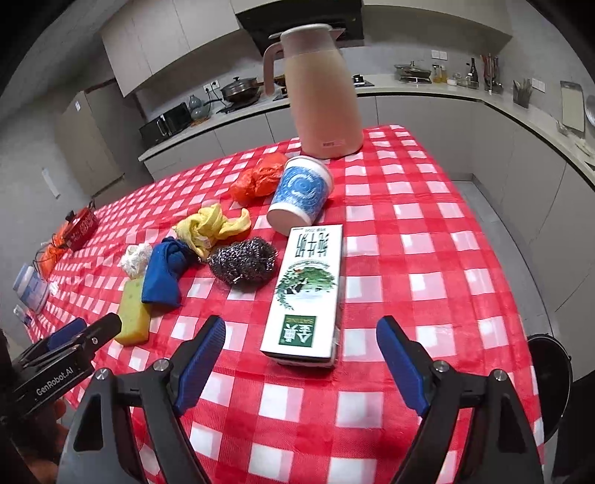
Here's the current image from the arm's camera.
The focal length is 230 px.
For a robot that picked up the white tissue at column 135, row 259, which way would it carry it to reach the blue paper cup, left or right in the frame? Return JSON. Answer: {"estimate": "right"}
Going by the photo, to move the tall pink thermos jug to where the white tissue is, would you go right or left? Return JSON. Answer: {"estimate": "left"}
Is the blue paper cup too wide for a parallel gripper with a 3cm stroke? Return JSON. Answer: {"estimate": true}
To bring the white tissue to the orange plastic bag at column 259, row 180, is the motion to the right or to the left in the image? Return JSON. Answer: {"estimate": "right"}
